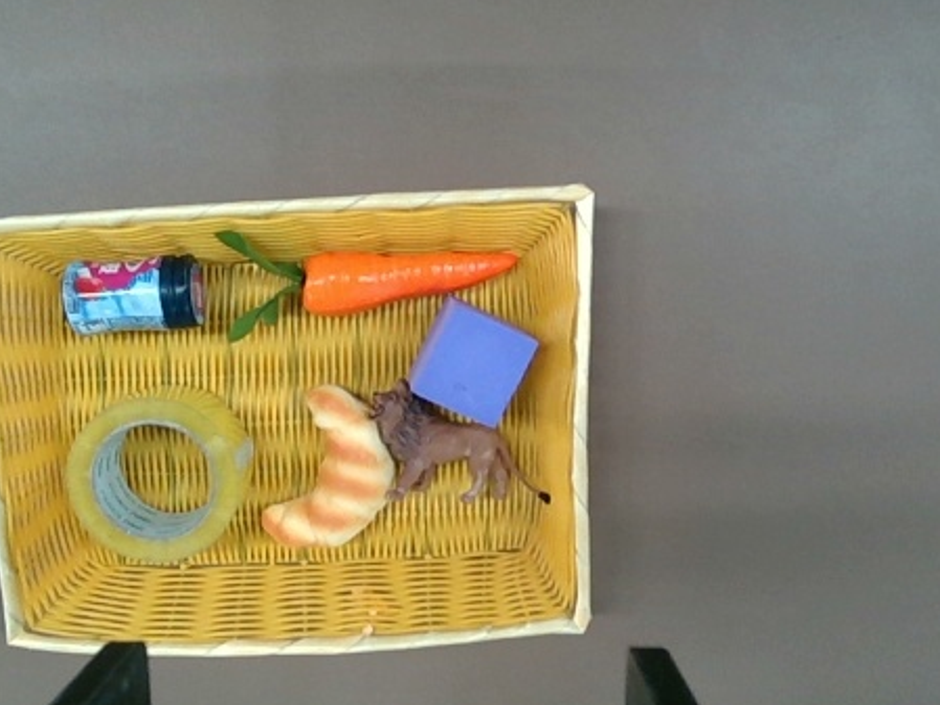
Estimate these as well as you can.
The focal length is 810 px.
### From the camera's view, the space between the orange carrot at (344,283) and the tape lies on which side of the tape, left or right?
right

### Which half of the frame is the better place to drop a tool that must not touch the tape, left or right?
right

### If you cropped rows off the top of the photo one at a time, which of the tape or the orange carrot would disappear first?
the orange carrot

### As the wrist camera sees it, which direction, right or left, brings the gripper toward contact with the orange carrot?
left

